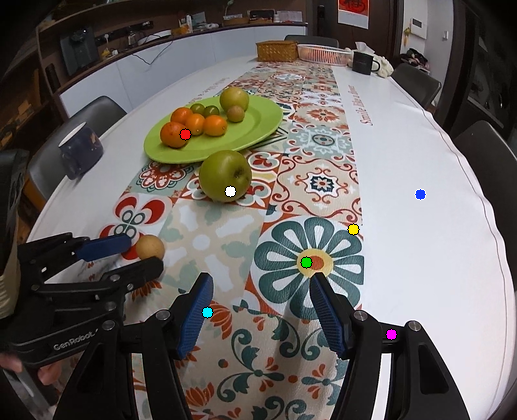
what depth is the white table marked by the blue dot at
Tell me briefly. The white table marked by the blue dot sits about 0.188 m away.
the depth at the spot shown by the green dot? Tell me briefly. Its depth is about 0.153 m.
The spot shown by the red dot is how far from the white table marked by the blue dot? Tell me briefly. Approximately 0.315 m.
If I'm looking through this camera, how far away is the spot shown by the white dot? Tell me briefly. 0.170 m or so.
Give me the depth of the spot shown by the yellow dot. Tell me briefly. Its depth is about 0.168 m.
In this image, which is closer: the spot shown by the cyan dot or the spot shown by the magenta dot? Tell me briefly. The spot shown by the magenta dot, I think.
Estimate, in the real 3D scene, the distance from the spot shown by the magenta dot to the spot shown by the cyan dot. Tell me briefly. approx 0.122 m
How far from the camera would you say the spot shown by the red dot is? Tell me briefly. Estimated at 0.237 m.
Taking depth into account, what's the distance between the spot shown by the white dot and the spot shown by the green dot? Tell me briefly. The distance is about 0.087 m.
